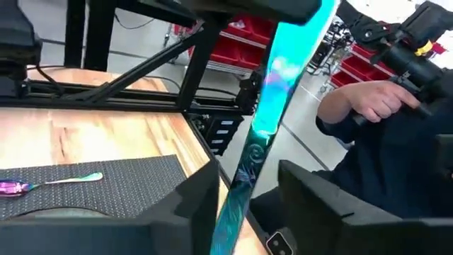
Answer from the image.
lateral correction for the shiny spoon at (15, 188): left
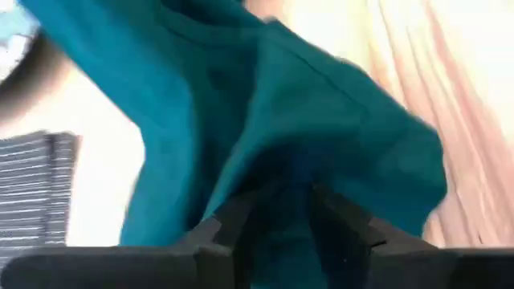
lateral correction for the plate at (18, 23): left
